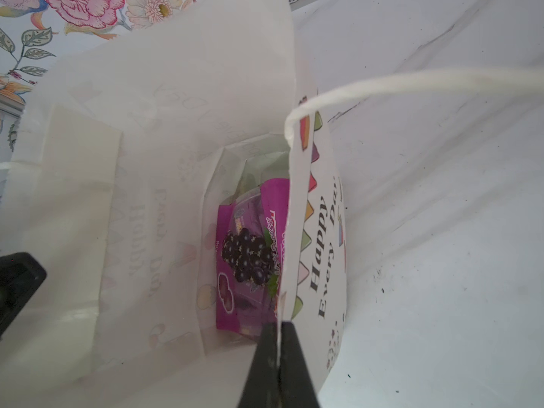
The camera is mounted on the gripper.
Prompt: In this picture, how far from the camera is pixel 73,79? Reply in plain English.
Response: In this image, the depth of pixel 73,79 is roughly 16.1 centimeters.

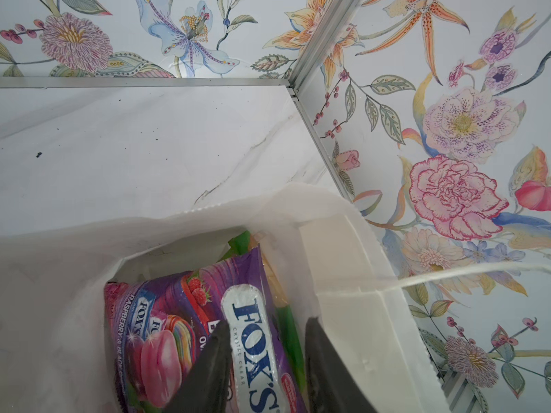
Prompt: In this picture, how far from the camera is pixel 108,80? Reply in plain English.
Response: In this image, the depth of pixel 108,80 is roughly 39.6 centimeters.

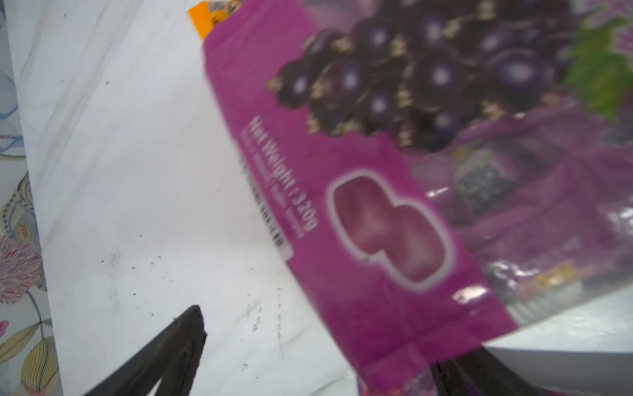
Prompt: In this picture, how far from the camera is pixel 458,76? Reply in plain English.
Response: In this image, the depth of pixel 458,76 is roughly 6.1 centimeters.

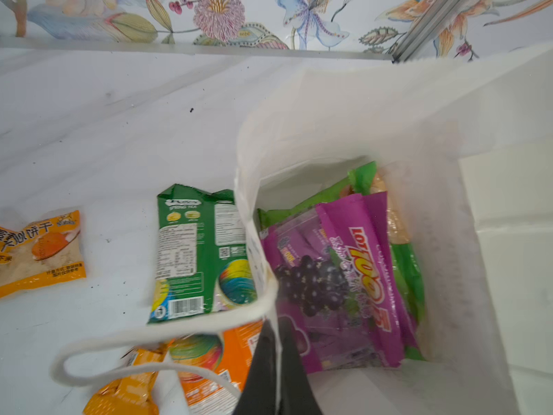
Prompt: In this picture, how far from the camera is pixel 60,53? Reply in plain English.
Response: In this image, the depth of pixel 60,53 is roughly 33.6 centimeters.

